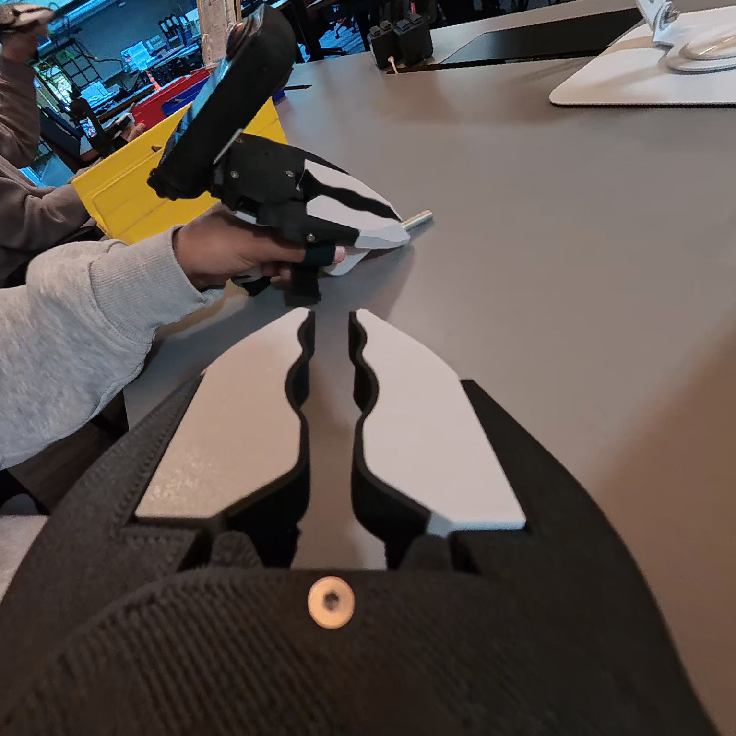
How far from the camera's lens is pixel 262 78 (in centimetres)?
18.4

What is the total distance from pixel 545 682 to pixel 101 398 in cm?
35.4

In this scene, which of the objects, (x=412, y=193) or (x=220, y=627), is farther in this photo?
(x=412, y=193)

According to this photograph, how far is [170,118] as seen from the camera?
0.575 meters

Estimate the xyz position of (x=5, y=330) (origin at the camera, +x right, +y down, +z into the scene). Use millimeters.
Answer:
(-265, -28, 258)

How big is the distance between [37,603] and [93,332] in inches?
10.88

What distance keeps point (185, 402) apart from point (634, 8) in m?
0.655

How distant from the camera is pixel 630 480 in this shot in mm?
167

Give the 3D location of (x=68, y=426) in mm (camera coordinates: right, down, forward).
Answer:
(-245, 46, 300)

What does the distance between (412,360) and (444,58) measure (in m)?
0.687

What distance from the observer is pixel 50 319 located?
0.261 m

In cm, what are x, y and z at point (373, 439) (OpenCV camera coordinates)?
(0.1, 1.4, 8.1)

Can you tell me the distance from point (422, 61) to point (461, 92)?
222 mm

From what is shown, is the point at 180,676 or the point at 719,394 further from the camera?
the point at 719,394

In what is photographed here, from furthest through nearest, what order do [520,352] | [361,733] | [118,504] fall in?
[520,352] → [118,504] → [361,733]

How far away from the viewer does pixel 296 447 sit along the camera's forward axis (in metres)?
0.078

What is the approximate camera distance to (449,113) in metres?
0.444

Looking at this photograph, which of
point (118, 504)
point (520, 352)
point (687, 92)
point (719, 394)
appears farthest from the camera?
point (687, 92)

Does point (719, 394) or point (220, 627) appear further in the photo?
point (719, 394)

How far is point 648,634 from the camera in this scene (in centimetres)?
5.9

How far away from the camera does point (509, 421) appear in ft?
0.293

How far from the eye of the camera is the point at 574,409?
7.48 inches

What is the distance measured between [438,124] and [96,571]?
51.2 centimetres
